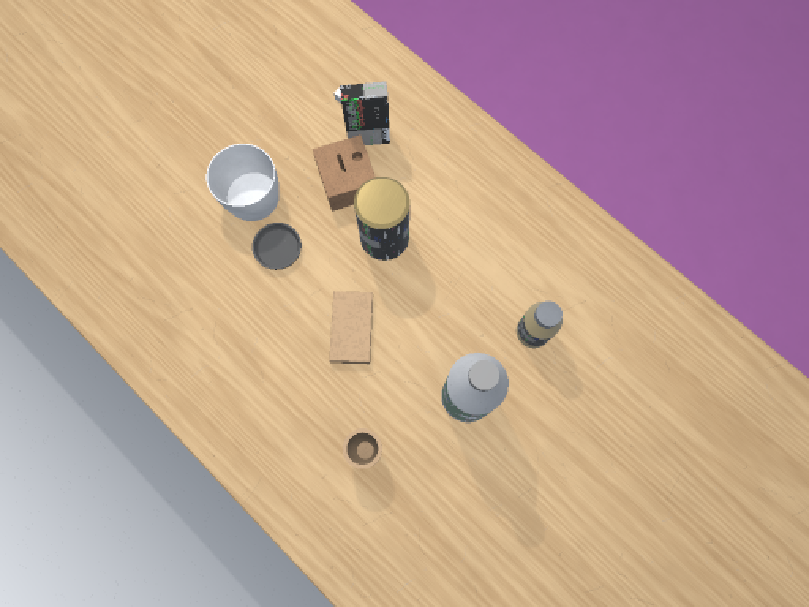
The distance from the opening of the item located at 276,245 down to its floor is 1.0 cm.
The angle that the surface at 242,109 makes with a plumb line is 90 degrees.
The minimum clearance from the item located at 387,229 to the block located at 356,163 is 2.7 cm.
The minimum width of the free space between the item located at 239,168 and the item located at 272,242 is 1.3 cm.
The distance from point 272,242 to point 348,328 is 16.1 cm.
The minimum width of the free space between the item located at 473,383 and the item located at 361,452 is 8.9 cm.
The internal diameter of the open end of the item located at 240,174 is 8.5 cm.
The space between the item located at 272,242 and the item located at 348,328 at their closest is 6.8 cm.
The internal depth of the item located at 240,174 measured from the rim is 6.5 cm.
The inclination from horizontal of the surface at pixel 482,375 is 0 degrees.
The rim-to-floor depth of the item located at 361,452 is 5.5 cm.
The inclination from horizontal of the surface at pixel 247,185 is 0 degrees.
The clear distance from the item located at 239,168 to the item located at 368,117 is 10.7 cm.
